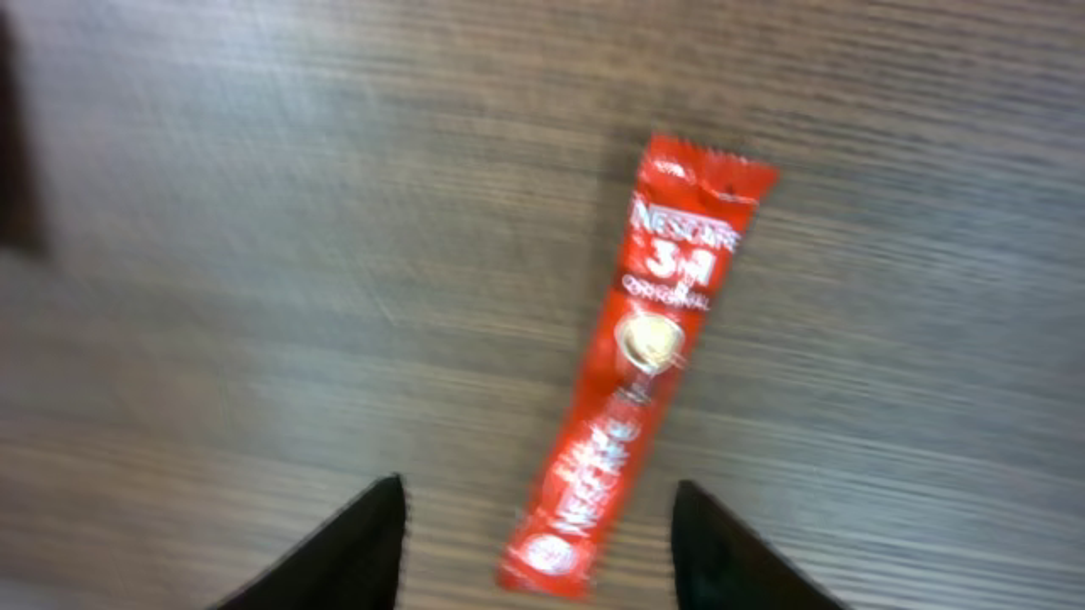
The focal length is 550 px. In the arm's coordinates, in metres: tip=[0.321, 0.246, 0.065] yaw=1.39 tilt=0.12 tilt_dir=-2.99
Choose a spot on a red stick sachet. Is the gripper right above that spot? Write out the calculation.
Red stick sachet: at (702, 187)
Where the gripper would land: (548, 339)
Error right in the image ≈ 0.039 m
Error up in the image ≈ 0.048 m
Image right, in the arm's axes = (cos(yaw), sin(yaw)) = (cos(1.39), sin(1.39)) = (0.180, 0.984)
Image up, in the arm's axes = (-sin(yaw), cos(yaw)) = (-0.984, 0.180)
Move = error right × image right + error up × image up = 0.039 × (0.180, 0.984) + 0.048 × (-0.984, 0.180) = (-0.040, 0.047) m
Goal = tip + move = (0.321, 0.246) + (-0.040, 0.047) = (0.281, 0.293) m
Distance to move = √((-0.040)² + 0.047²) = 0.062 m
Lined up (within 0.02 m)? 0.062 ≥ 0.02, so no
